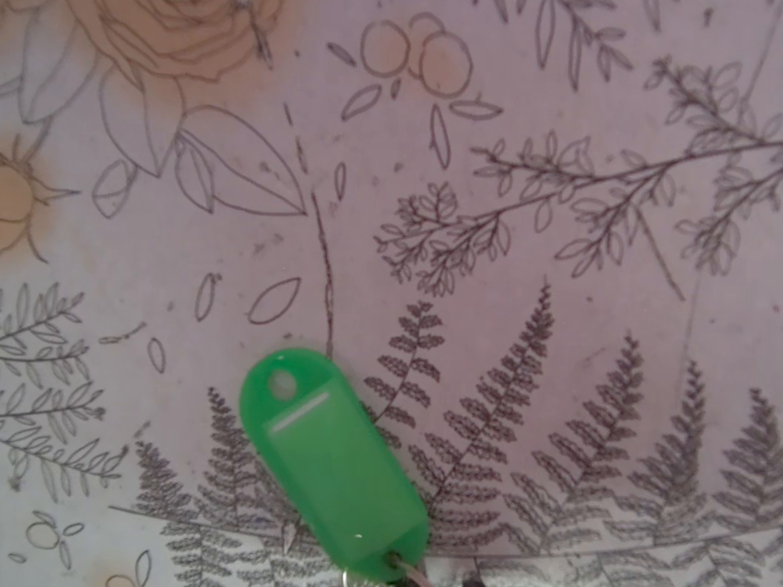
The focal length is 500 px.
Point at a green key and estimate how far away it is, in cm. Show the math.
Position in the image: (331, 463)
Edge pixels: (288, 497), (382, 436)
Size in the image = √((382 - 288)² + (497 - 436)²) = 112 px
Real size ≈ 2.2 cm
Distance from the camera = focal length · real size / size in the image = 500 · 2.2 / 112 = 9.8 cm
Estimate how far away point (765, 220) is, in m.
0.087
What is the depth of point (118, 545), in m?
0.107
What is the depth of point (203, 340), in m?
0.096
